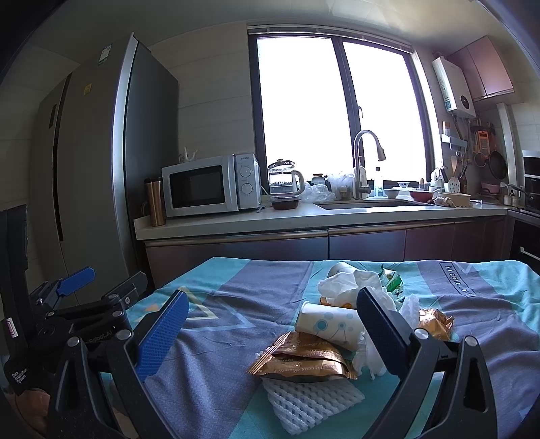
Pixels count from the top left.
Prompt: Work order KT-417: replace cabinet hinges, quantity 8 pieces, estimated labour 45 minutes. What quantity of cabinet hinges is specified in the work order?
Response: The work order specifies 8 pieces.

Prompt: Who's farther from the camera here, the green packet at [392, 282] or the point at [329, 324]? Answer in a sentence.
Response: Of the green packet at [392, 282] and the point at [329, 324], the camera is farther from the green packet.

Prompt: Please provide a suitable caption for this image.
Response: Robotic gripper facing discarded packaging in a kitchen

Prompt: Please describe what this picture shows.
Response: A robotic gripper is positioned over a cloth-covered surface holding crumpled wrappers and other discarded items, with a kitchen counter, a tall refrigerator and a bright window in the background.

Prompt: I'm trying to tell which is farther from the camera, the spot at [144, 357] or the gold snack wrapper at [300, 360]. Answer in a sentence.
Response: Of the two, the spot at [144, 357] and the gold snack wrapper at [300, 360], the farther is the gold snack wrapper at [300, 360].

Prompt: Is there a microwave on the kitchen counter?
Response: Yes, there is.

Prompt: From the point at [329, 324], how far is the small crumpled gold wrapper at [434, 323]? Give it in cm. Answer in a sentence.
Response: In the real scene, the point at [329, 324] and the small crumpled gold wrapper at [434, 323] are separated by 14.5 cm, point to point.

